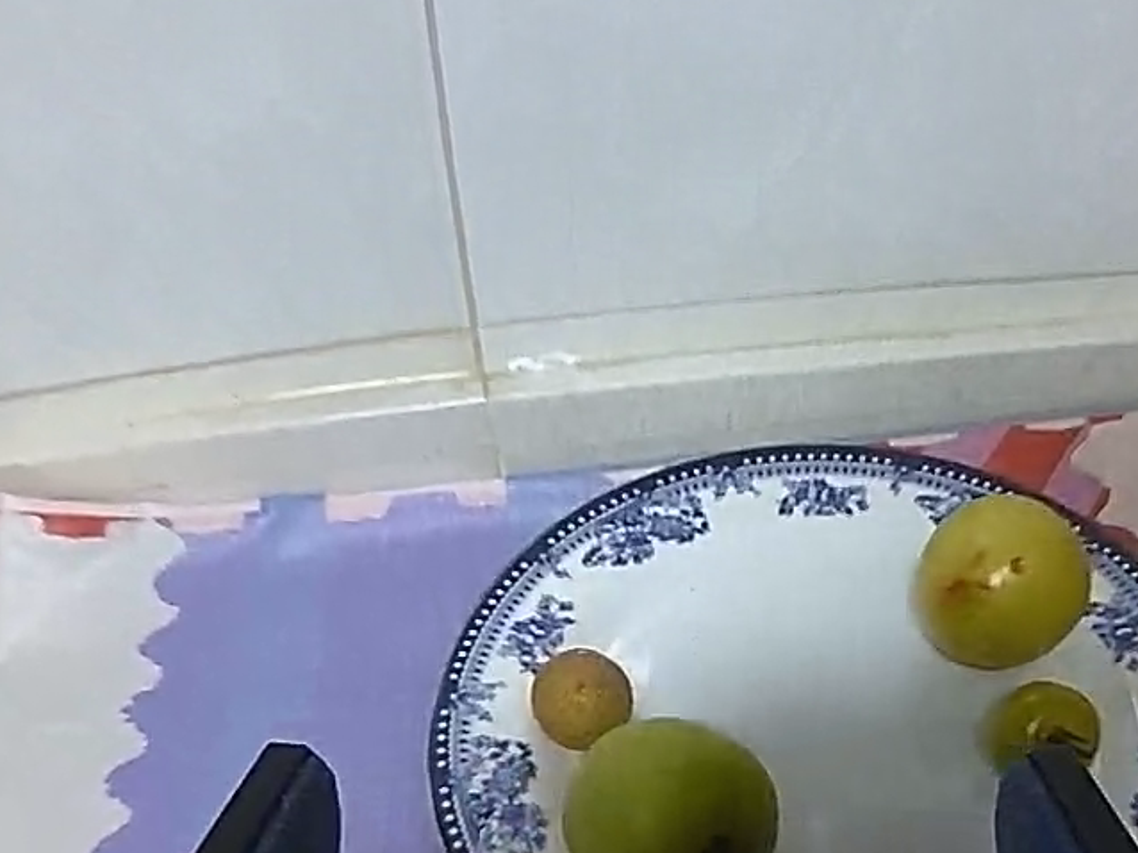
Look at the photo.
Q1. What 3D move in camera directions (left/right, up/down, forward/back) takes the yellow-green fruit at (1003, 580) to the position of the green apple at (669, 821)? I need it in m.
A1. Left by 0.088 meters, then down by 0.046 meters, then back by 0.054 meters.

Q2. Compared with 0.11 meters, is the yellow-green fruit at (1003, 580) narrower?
A2. Yes.

Q3. If the robot picked up the yellow-green fruit at (1003, 580), would it need to carry it left or right to reach the small brownish fruit at (582, 696)?
A3. Left.

